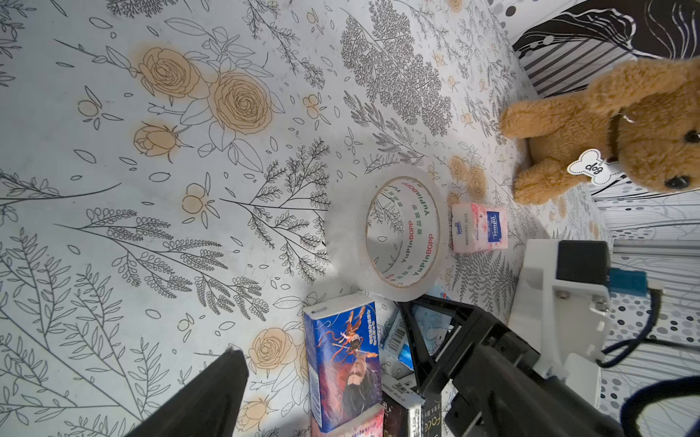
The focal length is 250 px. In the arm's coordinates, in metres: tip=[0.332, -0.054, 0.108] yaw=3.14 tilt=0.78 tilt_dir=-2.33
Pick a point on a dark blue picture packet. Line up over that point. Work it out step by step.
Dark blue picture packet: pixel (348, 359)
Going straight down, the gripper lands at: (277, 303)
Gap right in the image ≈ 0.041 m
Gap up in the image ≈ -0.036 m
Image right, in the arm's axes = (cos(yaw), sin(yaw)) = (cos(3.14), sin(3.14)) = (-1.000, 0.002)
Image up, in the arm's axes = (-sin(yaw), cos(yaw)) = (-0.002, -1.000)
Move = gap right × image right + gap up × image up = 0.041 × (-1.000, 0.002) + (-0.036) × (-0.002, -1.000) = (-0.041, 0.036) m
Target = tip + move = (0.332, -0.054) + (-0.041, 0.036) = (0.291, -0.018) m
Length of the move = √((-0.041)² + 0.036²) = 0.055 m
Already lined up (within 0.02 m)? 0.055 ≥ 0.02, so no
